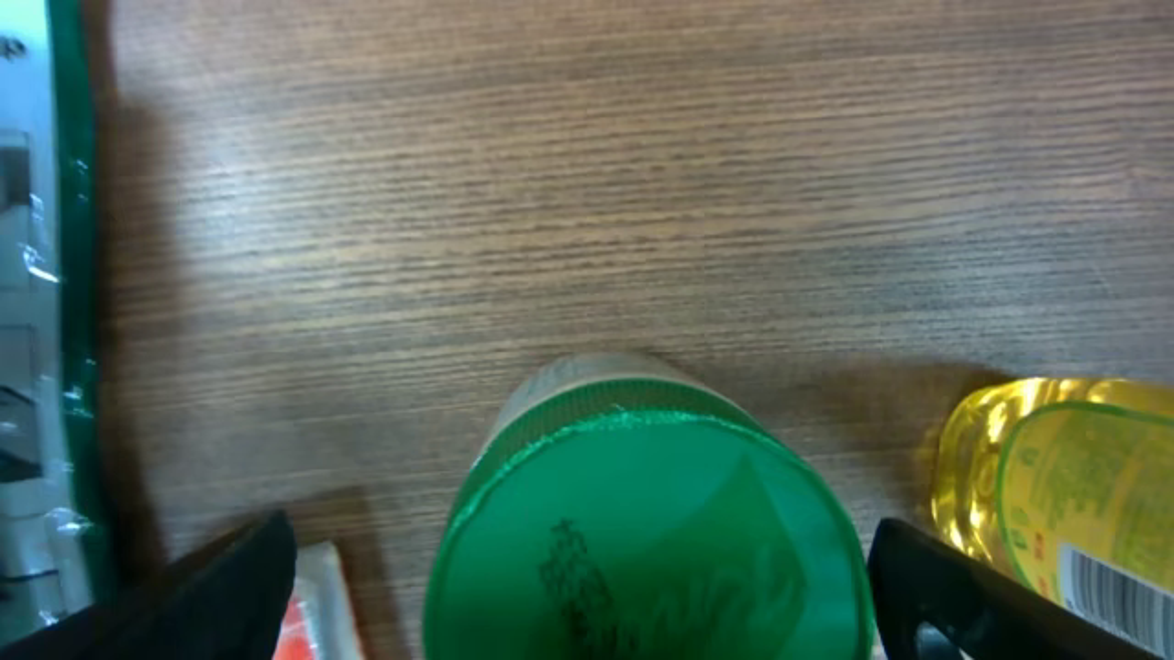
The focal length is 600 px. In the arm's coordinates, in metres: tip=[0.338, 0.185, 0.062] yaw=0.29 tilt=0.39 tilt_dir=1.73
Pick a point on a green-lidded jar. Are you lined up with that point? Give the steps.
Green-lidded jar: at (631, 486)
Spot straight below the gripper: (579, 547)
Error right in the image ≈ 0.006 m
Error up in the image ≈ 0.015 m
Image right, in the arm's axes = (cos(yaw), sin(yaw)) = (cos(0.29), sin(0.29)) = (0.958, 0.286)
Image up, in the arm's axes = (-sin(yaw), cos(yaw)) = (-0.286, 0.958)
Move = error right · image right + error up · image up = 0.006 · (0.958, 0.286) + 0.015 · (-0.286, 0.958) = (0.001, 0.016) m
Goal = tip + move = (0.338, 0.185) + (0.001, 0.016) = (0.339, 0.201) m
Length of the move = √(0.001² + 0.016²) = 0.016 m
Lined up (within 0.02 m)? 0.016 < 0.02, so yes
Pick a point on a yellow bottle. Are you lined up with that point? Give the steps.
Yellow bottle: at (1052, 494)
Spot straight below the gripper: (579, 547)
Error right in the image ≈ 0.108 m
Error up in the image ≈ -0.003 m
Image right, in the arm's axes = (cos(yaw), sin(yaw)) = (cos(0.29), sin(0.29)) = (0.958, 0.286)
Image up, in the arm's axes = (-sin(yaw), cos(yaw)) = (-0.286, 0.958)
Move = error right · image right + error up · image up = 0.108 · (0.958, 0.286) + (-0.003) · (-0.286, 0.958) = (0.104, 0.028) m
Goal = tip + move = (0.338, 0.185) + (0.104, 0.028) = (0.442, 0.213) m
Length of the move = √(0.104² + 0.028²) = 0.108 m
Lined up (within 0.02 m)? 0.108 ≥ 0.02, so no
